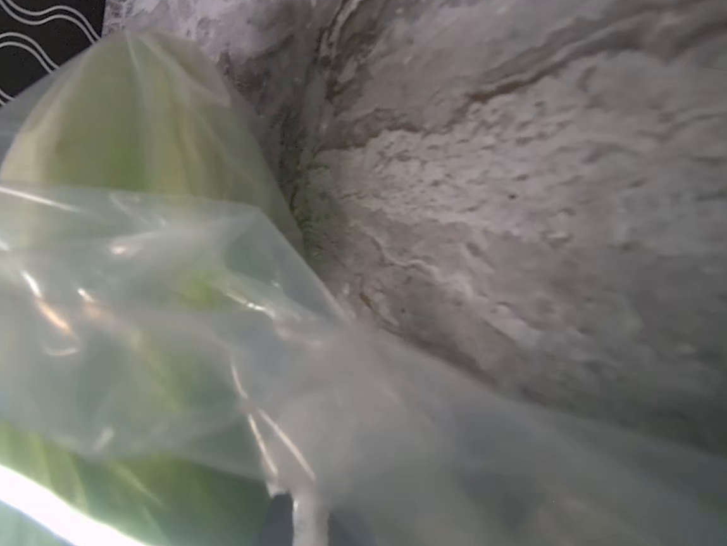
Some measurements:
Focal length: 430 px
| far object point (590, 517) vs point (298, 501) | Point (298, 501) |
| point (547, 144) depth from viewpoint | 9.5 cm |
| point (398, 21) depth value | 12.6 cm |
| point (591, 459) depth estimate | 8.5 cm |
